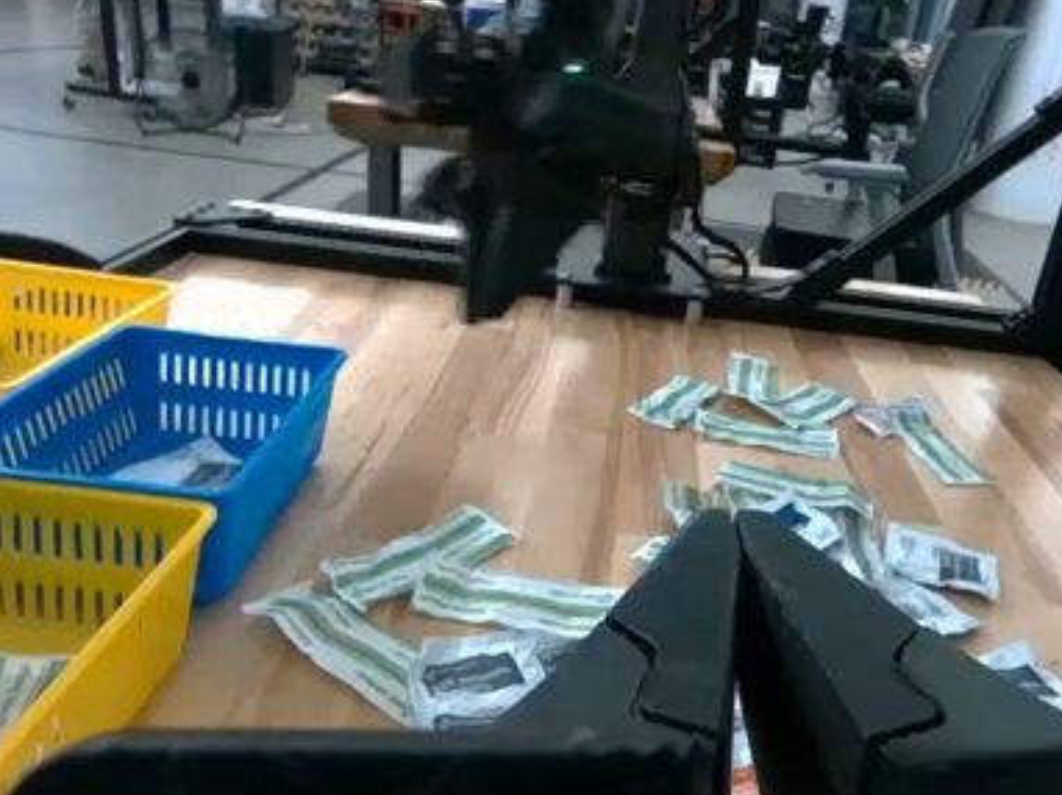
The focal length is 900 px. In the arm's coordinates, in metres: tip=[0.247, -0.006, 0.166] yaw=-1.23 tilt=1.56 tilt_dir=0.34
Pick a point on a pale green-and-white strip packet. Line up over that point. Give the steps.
Pale green-and-white strip packet: pixel (371, 579)
Going straight down, the gripper lands: below the image
Error right in the image ≈ -0.108 m
Error up in the image ≈ 0.233 m
Image right, in the arm's axes = (cos(yaw), sin(yaw)) = (cos(-1.23), sin(-1.23)) = (0.334, -0.942)
Image up, in the arm's axes = (-sin(yaw), cos(yaw)) = (0.942, 0.334)
Move = error right × image right + error up × image up = -0.108 × (0.334, -0.942) + 0.233 × (0.942, 0.334) = (0.183, 0.180) m
Target = tip + move = (0.247, -0.006) + (0.183, 0.180) = (0.430, 0.174) m
Distance to move = √(0.183² + 0.180²) = 0.257 m
Lined up before moving (within 0.02 m)? 0.257 ≥ 0.02, so no
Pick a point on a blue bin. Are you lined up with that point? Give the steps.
Blue bin: pixel (159, 387)
Going straight down, the gripper lands: below the image
Error right in the image ≈ -0.245 m
Error up in the image ≈ 0.331 m
Image right, in the arm's axes = (cos(yaw), sin(yaw)) = (cos(-1.23), sin(-1.23)) = (0.334, -0.942)
Image up, in the arm's axes = (-sin(yaw), cos(yaw)) = (0.942, 0.334)
Move = error right × image right + error up × image up = -0.245 × (0.334, -0.942) + 0.331 × (0.942, 0.334) = (0.230, 0.341) m
Target = tip + move = (0.247, -0.006) + (0.230, 0.341) = (0.477, 0.335) m
Distance to move = √(0.230² + 0.341²) = 0.411 m
Lined up (within 0.02 m)? 0.411 ≥ 0.02, so no
